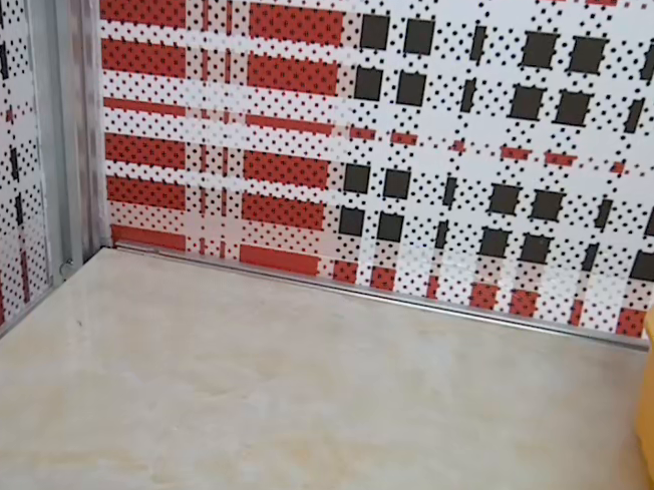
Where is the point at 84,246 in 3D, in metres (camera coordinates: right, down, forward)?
(-0.202, 0.002, 0.544)

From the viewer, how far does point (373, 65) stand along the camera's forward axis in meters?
0.492

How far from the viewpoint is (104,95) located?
0.522 meters

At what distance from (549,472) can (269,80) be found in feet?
1.026

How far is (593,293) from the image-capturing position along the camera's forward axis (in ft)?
1.756

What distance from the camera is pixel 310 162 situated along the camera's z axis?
1.730 feet

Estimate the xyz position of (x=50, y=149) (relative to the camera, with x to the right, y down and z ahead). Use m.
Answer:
(-0.213, -0.067, 0.503)

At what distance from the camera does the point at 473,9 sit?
18.43 inches

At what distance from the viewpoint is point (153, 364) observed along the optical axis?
39.2 centimetres

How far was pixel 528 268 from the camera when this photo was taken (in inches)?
21.07

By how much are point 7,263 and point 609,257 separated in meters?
0.445

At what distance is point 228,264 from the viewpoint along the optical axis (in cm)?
56.5

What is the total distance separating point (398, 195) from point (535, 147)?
101 mm

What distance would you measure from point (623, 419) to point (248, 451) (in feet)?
0.717

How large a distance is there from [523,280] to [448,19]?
7.62 inches

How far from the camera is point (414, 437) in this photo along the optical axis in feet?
1.195

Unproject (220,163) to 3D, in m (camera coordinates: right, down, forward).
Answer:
(-0.087, -0.059, 0.536)

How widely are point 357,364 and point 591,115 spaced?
0.757 feet
